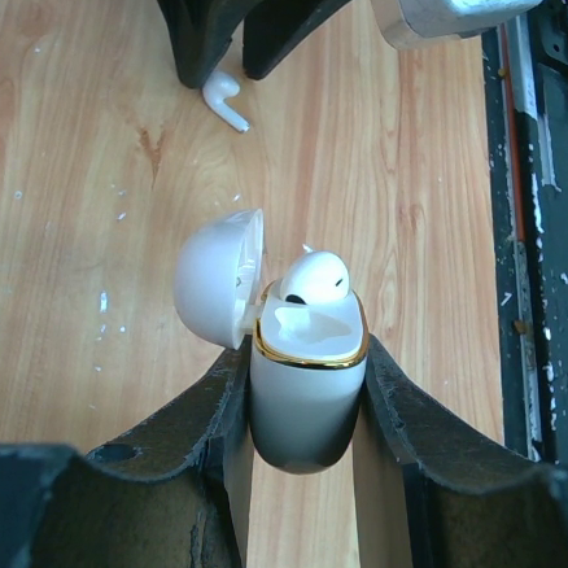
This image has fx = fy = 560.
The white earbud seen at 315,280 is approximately 0.015 m in width.
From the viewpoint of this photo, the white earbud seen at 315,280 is 0.124 m away.
